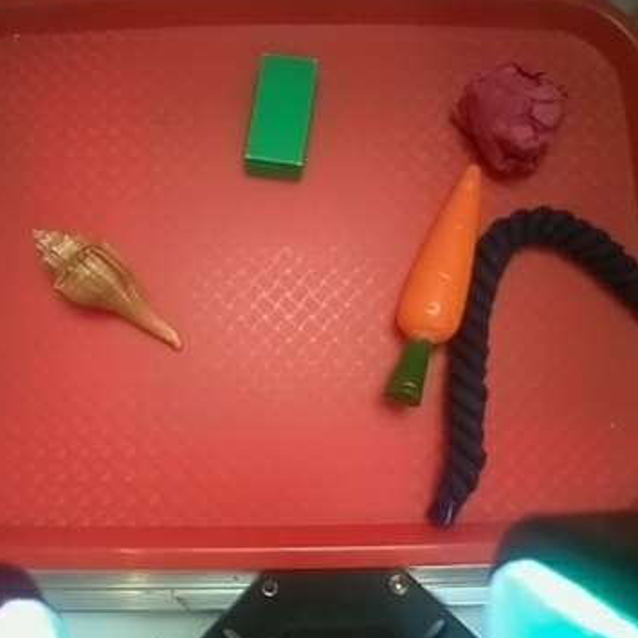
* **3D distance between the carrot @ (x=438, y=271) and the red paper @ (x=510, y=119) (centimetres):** 8
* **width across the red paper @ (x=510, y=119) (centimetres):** 5
